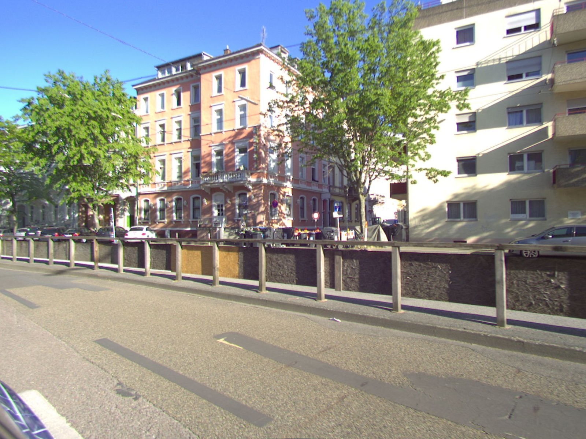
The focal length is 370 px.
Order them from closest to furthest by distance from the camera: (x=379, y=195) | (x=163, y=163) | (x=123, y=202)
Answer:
(x=163, y=163), (x=123, y=202), (x=379, y=195)

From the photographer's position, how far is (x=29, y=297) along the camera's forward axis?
8480 millimetres

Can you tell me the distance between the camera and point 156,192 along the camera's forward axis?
121ft

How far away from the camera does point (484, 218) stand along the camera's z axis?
22634 millimetres

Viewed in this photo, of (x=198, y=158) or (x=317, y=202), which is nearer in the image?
(x=198, y=158)

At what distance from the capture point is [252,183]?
30355 mm

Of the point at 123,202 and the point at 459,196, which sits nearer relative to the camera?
the point at 459,196

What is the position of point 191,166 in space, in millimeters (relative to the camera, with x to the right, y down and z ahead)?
(-9609, -4877, 34774)

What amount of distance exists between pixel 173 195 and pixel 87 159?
803 cm

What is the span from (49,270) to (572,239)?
20545 millimetres

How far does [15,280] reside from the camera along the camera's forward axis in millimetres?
11706

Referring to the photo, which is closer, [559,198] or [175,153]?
[559,198]

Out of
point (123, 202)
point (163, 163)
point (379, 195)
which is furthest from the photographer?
point (379, 195)

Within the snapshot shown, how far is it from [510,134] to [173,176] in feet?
93.6

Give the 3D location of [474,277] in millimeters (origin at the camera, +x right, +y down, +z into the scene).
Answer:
(2479, 772, 4943)

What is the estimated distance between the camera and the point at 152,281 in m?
10.0

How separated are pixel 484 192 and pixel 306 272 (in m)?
20.0

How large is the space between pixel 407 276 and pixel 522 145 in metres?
20.9

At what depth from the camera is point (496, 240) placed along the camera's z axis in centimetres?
2233

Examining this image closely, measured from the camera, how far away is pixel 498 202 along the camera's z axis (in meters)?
22.3

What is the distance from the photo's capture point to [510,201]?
2200 centimetres

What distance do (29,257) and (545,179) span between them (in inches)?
1022

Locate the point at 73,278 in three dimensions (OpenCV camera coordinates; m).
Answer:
(-6.73, 1.75, 11.34)
